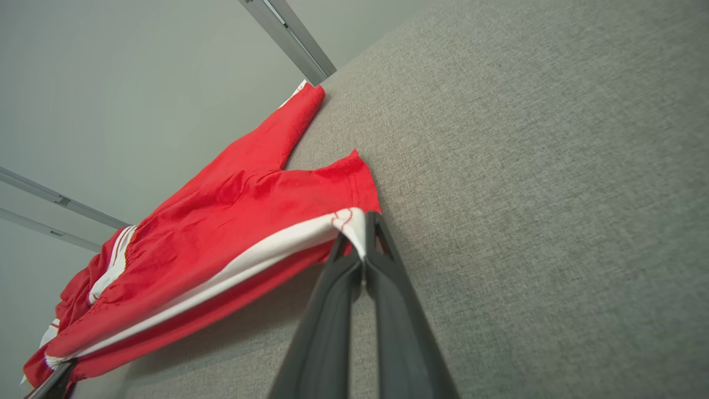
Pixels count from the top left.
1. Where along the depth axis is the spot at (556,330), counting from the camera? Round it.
Approximately 0.10 m.
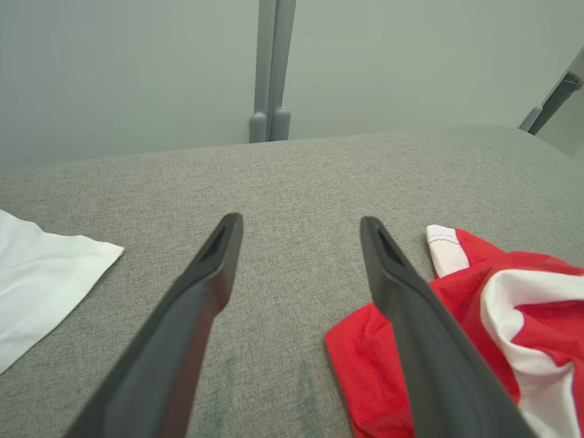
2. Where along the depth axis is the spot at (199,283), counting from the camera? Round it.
Approximately 0.08 m.
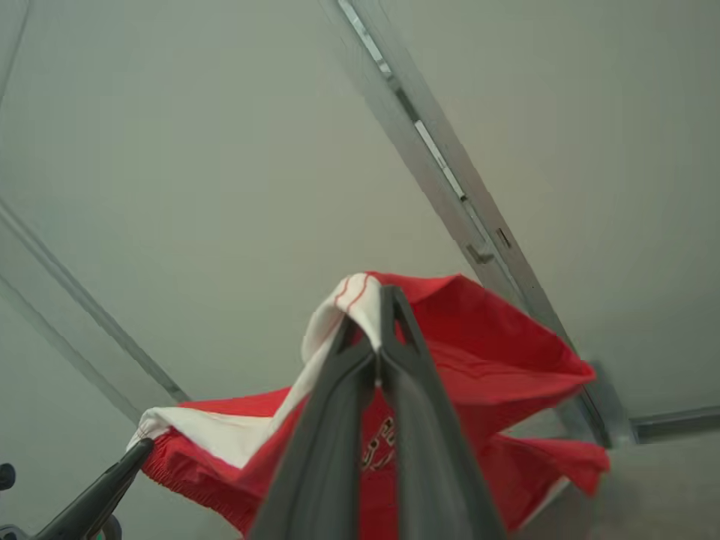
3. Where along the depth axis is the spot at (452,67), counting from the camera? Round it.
Approximately 0.43 m.
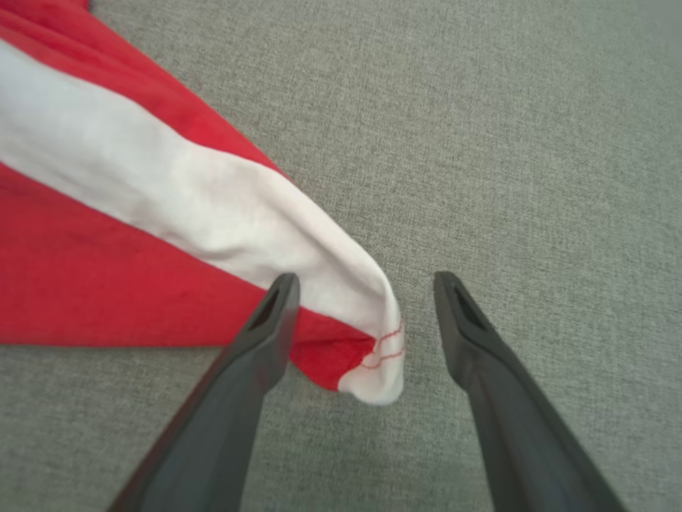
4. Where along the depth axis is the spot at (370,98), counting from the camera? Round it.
Approximately 0.15 m.
